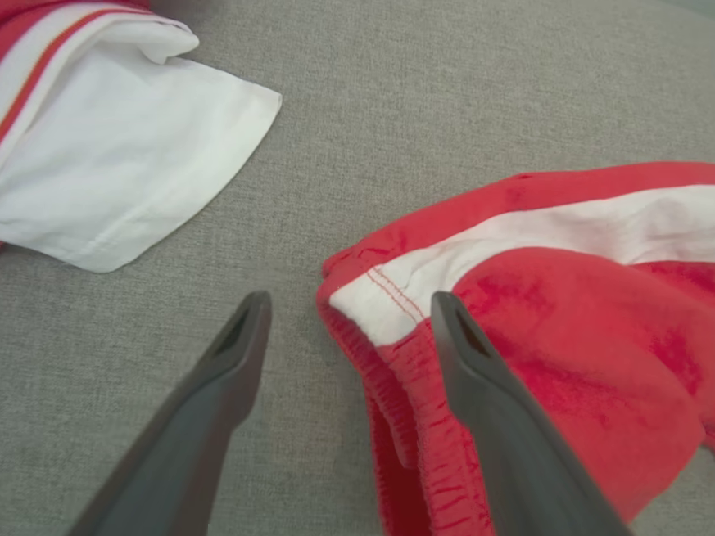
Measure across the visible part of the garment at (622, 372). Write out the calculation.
Real size ≈ 11.7 cm
Endpoints: (565, 172), (657, 493)
Apparent size = √((657 - 565)² + (493 - 172)²) = 334 px
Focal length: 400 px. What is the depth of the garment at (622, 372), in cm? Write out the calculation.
Depth = focal length · real size / apparent size = 400 · 11.7 / 334 = 14.0 cm
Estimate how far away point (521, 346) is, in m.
0.131
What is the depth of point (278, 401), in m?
0.168
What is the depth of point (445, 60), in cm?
22.8
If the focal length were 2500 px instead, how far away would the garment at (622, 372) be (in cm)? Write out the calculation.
Depth = focal length · real size / apparent size = 2500 · 11.7 / 334 = 87.6 cm
